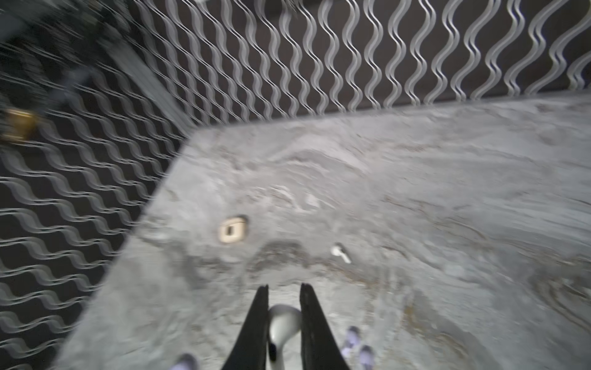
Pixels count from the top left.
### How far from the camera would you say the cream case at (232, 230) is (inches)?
Around 16 in.

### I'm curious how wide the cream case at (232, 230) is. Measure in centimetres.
roughly 6 cm

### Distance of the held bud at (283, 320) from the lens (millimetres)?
That's 87 mm.

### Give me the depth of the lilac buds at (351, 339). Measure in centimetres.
About 28 cm.

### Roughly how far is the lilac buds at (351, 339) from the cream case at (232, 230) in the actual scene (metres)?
approx 0.26 m

